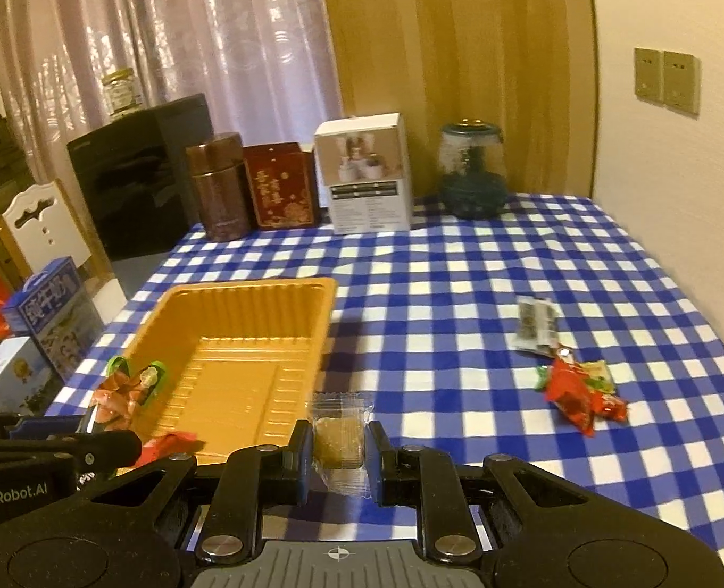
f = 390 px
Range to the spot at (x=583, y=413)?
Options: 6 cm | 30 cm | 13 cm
30 cm
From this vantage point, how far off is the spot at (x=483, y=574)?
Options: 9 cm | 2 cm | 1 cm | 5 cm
5 cm
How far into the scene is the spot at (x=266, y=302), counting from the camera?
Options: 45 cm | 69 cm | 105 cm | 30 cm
45 cm
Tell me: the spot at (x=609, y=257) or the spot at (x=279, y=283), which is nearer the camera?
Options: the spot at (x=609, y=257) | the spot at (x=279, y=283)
the spot at (x=279, y=283)
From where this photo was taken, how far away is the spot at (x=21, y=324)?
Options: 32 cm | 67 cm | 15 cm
67 cm
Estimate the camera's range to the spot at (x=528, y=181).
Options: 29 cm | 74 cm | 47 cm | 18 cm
74 cm
